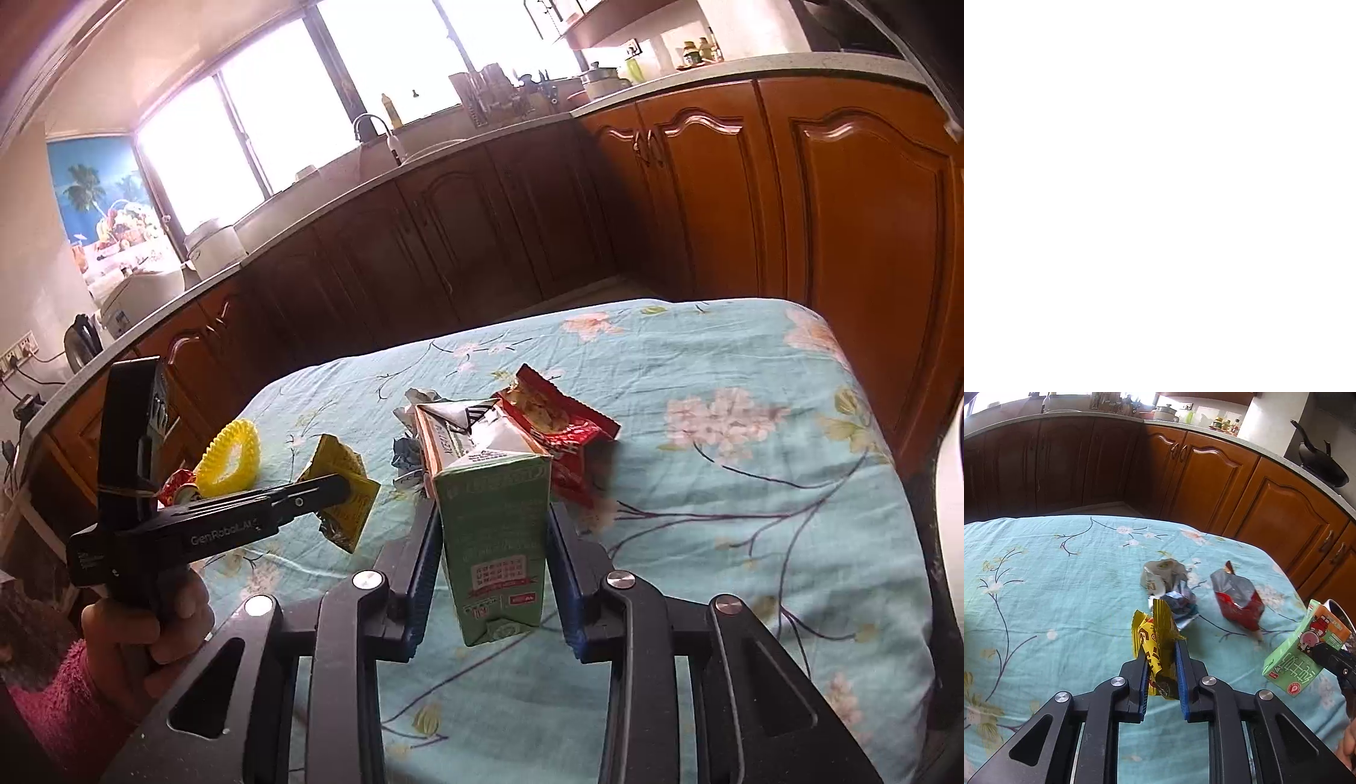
the red chip bag at (555,435) depth value - 203 millimetres
the green milk carton at (495,531) depth value - 106 millimetres
the spot at pixel (780,370) depth value - 205 millimetres
the spot at pixel (554,682) depth value - 130 millimetres
the spot at pixel (644,464) depth value - 205 millimetres
the spot at pixel (398,570) depth value - 84 millimetres
